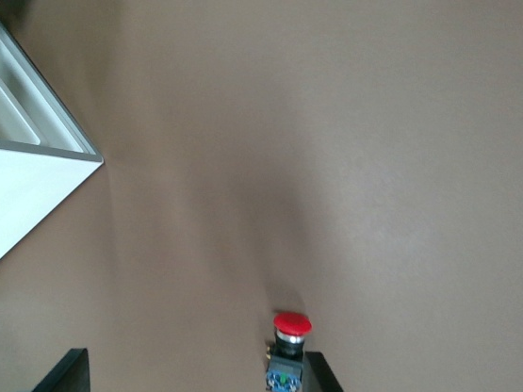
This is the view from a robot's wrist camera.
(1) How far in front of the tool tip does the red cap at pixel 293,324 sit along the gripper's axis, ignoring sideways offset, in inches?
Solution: 7.6 inches.
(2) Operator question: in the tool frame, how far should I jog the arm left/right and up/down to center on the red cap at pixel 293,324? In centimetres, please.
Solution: 8.2 centimetres right, 6.0 centimetres down.
